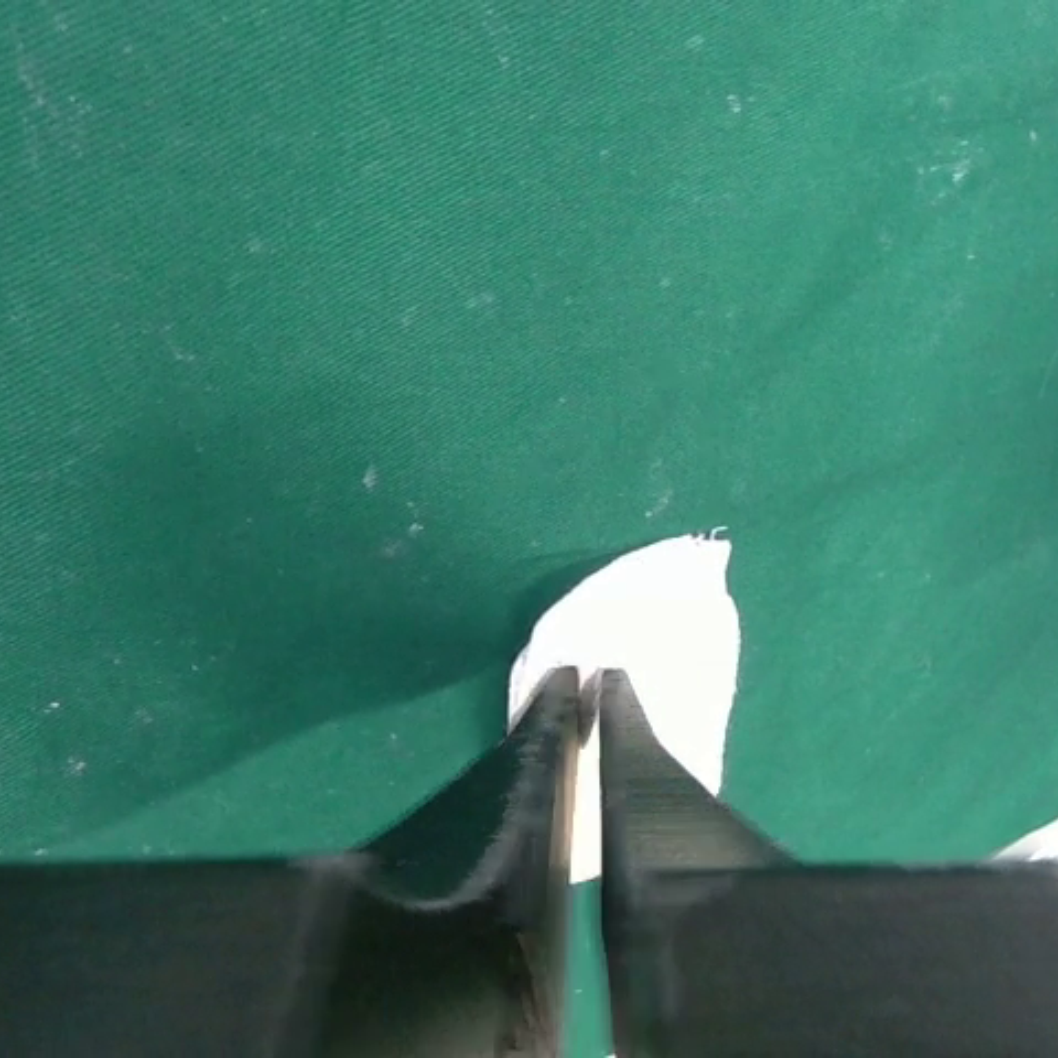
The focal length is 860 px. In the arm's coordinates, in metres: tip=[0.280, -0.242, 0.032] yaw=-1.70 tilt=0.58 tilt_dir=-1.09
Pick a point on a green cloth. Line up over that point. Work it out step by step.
Green cloth: pixel (353, 318)
Where the gripper would land: (563, 640)
Gap right in the image ≈ -0.027 m
Gap up in the image ≈ 0.062 m
Image right, in the arm's axes = (cos(yaw), sin(yaw)) = (cos(-1.70), sin(-1.70)) = (-0.129, -0.992)
Image up, in the arm's axes = (-sin(yaw), cos(yaw)) = (0.992, -0.129)
Move = gap right · image right + gap up · image up = -0.027 · (-0.129, -0.992) + 0.062 · (0.992, -0.129) = (0.065, 0.019) m
Goal = tip + move = (0.280, -0.242) + (0.065, 0.019) = (0.345, -0.223) m
Length of the move = √(0.065² + 0.019²) = 0.068 m
Lined up before the move (within 0.02 m)? 0.068 ≥ 0.02, so no
